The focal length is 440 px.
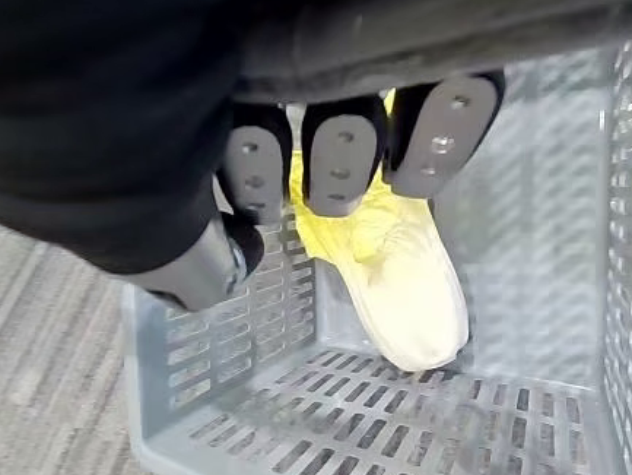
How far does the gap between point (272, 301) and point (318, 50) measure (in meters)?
0.29

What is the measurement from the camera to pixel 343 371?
13.59 inches

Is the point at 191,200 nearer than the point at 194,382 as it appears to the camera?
Yes

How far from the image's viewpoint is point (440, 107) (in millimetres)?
88

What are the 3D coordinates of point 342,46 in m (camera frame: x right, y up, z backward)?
(0.003, 0.026, -0.060)

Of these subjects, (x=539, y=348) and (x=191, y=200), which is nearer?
(x=191, y=200)

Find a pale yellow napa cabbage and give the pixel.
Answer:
(407, 288)

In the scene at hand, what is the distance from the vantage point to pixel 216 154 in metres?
0.07

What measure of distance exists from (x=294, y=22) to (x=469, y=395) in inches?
11.91

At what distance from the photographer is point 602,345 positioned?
308mm

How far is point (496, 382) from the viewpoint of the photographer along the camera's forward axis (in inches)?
12.83

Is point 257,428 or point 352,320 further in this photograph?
point 352,320

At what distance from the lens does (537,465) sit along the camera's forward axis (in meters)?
0.24

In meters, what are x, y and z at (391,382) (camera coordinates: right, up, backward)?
(0.053, -0.103, -0.326)

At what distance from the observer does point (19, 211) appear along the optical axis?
6.2cm

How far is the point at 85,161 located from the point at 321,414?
271 mm

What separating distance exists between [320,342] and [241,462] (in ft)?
0.51

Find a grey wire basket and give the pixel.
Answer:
(241, 369)

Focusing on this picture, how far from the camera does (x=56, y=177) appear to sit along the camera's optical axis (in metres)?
0.06
